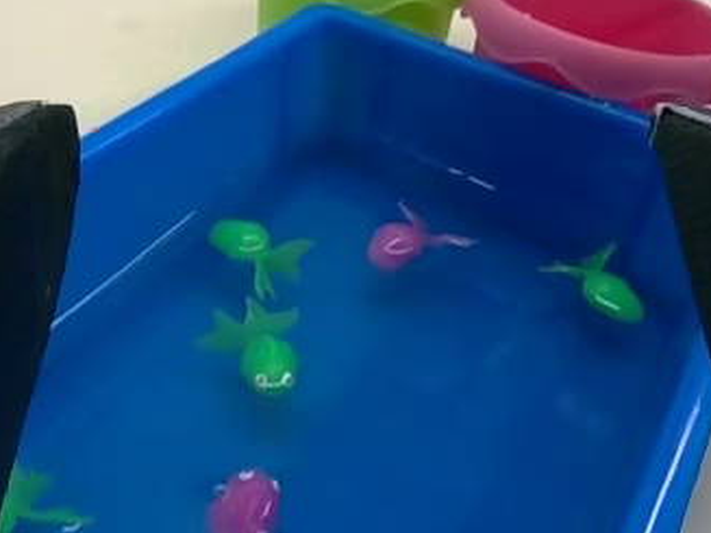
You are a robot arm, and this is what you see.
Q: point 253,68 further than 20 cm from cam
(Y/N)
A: Y
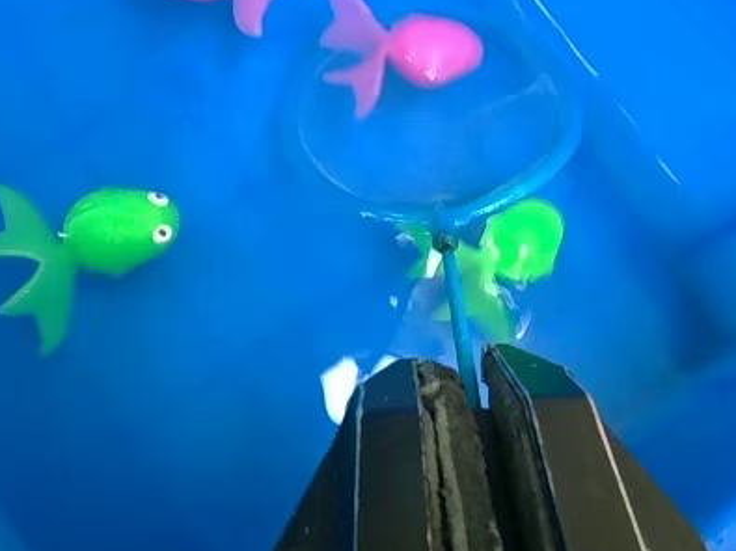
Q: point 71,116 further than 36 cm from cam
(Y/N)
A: N
